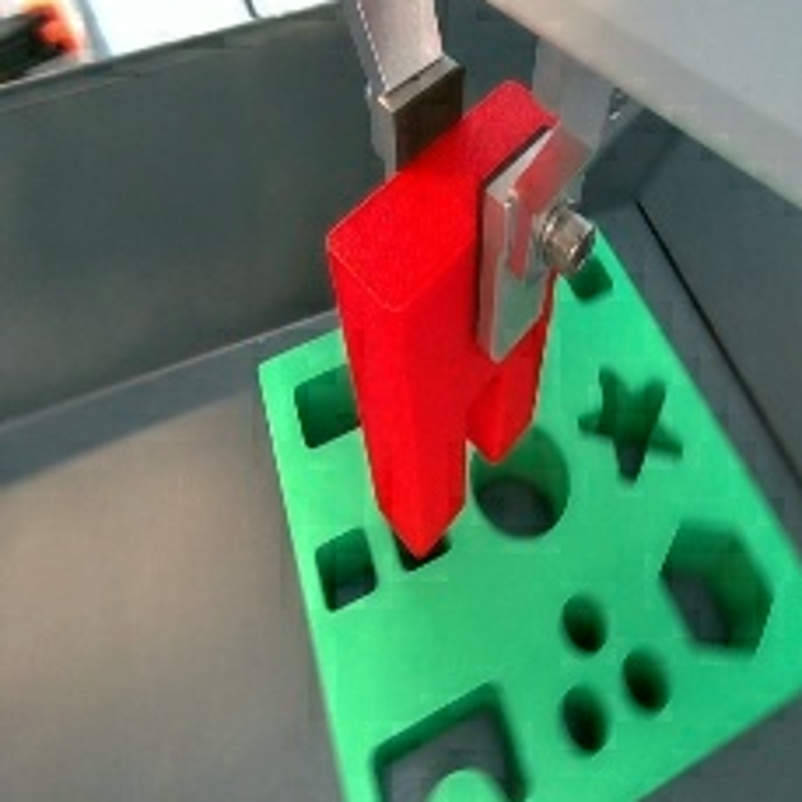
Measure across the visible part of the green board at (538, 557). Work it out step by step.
Real size ≈ 23.1 cm
Endpoints: (313, 631), (755, 486)
Size in pixels = √((755 - 313)² + (631 - 486)²) = 465 px
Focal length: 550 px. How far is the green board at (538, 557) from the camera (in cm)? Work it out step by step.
Distance = focal length · real size / size in pixels = 550 · 23.1 / 465 = 27.3 cm
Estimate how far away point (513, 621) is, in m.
0.257
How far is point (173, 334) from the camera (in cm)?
37.2
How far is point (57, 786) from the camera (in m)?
0.275
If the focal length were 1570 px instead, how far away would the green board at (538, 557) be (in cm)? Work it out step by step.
Distance = focal length · real size / size in pixels = 1570 · 23.1 / 465 = 78.0 cm
